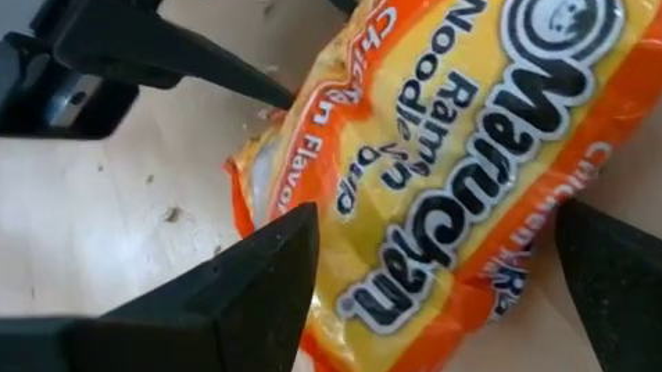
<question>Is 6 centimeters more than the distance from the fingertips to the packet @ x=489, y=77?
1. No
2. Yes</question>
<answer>2</answer>
